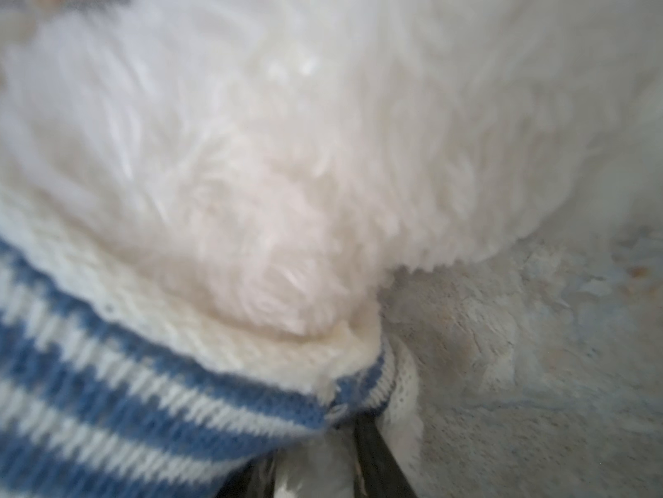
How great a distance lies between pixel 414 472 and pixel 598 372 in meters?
0.072

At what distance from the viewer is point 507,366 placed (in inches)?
4.20

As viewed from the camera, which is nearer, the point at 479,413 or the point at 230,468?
the point at 230,468

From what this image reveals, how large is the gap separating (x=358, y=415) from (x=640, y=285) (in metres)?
0.105

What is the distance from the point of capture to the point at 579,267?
0.359 ft

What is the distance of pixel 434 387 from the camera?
110 millimetres

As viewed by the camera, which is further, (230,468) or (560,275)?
(560,275)

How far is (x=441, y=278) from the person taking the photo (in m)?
0.119

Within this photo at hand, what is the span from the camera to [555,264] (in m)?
0.111

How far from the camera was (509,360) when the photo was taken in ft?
0.351

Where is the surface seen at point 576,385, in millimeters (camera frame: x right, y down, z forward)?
(84, 44, 101)

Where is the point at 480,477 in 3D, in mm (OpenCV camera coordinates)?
(53, 77, 100)

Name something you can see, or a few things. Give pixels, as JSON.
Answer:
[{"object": "sweater", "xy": [55, 388]}]

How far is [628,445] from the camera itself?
0.095 m

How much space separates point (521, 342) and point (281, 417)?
0.313ft

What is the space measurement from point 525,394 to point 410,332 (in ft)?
0.141

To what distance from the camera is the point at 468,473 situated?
10.1 centimetres
